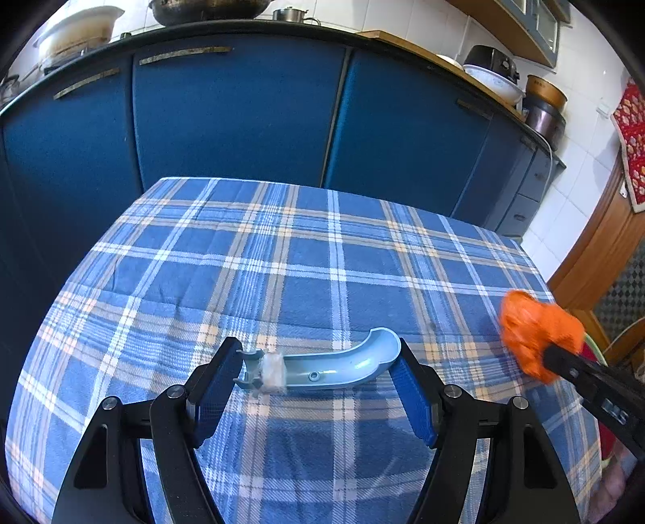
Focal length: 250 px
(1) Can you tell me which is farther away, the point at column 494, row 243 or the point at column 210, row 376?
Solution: The point at column 494, row 243.
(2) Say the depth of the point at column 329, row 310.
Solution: Roughly 17.1 centimeters.
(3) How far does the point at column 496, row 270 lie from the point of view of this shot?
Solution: Roughly 24.3 centimeters.
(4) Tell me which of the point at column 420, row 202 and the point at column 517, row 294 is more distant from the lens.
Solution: The point at column 420, row 202.
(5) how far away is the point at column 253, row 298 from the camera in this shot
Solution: Roughly 16.9 centimeters.
